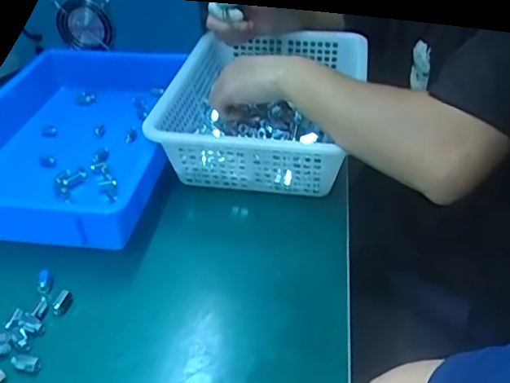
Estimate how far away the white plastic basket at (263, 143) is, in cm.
67.9
